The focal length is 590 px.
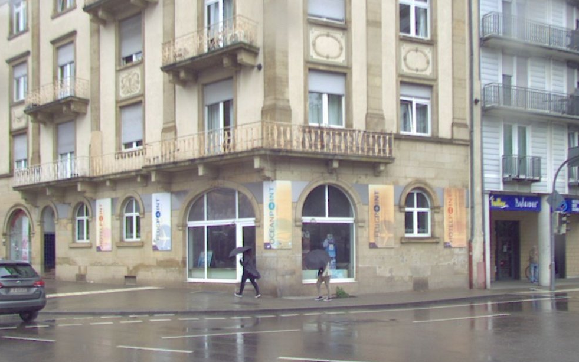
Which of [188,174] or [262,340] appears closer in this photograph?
[262,340]

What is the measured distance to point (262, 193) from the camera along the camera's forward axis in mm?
19854

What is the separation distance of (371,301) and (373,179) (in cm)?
426

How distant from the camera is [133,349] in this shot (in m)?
23.2

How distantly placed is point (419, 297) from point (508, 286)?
739cm

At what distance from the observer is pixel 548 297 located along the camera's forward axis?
84.4 ft

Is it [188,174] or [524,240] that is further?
[524,240]

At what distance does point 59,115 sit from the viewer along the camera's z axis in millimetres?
27960

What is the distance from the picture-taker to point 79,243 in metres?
26.6

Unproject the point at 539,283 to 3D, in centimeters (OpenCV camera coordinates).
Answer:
(1161, 466, 2779)

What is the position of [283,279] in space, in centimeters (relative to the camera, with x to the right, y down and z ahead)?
(-20, 317, 1924)

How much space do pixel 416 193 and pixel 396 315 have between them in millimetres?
4522

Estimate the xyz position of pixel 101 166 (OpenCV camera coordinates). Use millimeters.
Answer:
(-8206, -603, 25365)

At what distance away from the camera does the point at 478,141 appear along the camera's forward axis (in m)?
23.9

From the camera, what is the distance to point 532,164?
2550 cm

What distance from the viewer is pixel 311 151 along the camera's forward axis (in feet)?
64.8

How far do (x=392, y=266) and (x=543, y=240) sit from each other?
864 centimetres

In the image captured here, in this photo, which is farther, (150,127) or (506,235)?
(506,235)

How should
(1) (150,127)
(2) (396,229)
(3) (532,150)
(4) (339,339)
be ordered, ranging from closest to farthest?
(4) (339,339), (2) (396,229), (1) (150,127), (3) (532,150)

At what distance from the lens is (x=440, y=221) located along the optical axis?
22.6m

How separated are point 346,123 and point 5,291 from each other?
13.0 m

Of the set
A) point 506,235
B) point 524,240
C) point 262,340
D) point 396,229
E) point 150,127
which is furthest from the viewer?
point 506,235

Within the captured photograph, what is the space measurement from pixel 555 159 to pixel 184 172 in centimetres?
1597
